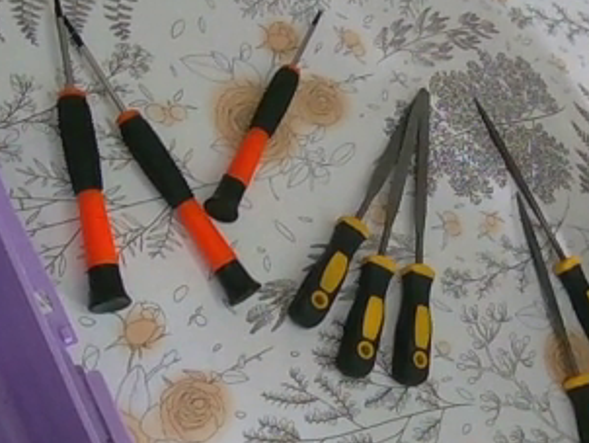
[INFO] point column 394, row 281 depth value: 382 millimeters.
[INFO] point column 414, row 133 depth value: 421 millimeters.
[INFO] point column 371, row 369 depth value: 347 millimeters.
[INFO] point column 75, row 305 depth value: 312 millimeters.
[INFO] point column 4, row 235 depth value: 237 millimeters.
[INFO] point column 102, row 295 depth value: 308 millimeters.
